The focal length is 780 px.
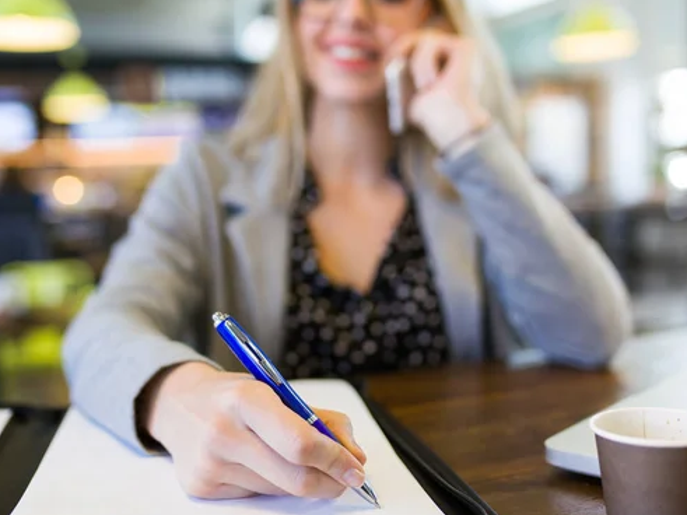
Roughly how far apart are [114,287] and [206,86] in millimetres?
8667

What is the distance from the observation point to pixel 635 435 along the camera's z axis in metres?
0.55

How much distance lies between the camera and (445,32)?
1.39m

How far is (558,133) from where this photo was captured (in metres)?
8.45

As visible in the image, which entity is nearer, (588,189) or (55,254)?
(55,254)

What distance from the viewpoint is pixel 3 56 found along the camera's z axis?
351 inches

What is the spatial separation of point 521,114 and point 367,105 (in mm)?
370

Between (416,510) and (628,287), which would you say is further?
(628,287)

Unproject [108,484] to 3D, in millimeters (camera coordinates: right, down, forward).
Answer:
(-194, 188, 643)

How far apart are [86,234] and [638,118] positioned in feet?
17.6

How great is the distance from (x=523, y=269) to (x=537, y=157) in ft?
25.2

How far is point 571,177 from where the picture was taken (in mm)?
8426

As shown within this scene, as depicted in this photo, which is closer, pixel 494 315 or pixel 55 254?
pixel 494 315

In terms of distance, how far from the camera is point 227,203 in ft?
4.16

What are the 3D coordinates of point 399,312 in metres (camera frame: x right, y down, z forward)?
(0.09, 0.09, 1.28)

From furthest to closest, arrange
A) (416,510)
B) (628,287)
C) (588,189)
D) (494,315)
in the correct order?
(588,189)
(628,287)
(494,315)
(416,510)

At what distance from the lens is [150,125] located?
9.17 metres

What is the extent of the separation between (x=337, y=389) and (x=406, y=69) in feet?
1.83

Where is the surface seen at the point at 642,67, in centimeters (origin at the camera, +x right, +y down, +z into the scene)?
(291, -184, 763)

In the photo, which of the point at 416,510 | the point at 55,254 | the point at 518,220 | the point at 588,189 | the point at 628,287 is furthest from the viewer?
the point at 588,189

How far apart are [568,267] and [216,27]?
8.53 metres

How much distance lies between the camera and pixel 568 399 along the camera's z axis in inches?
37.0

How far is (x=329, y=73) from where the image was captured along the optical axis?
4.24 ft
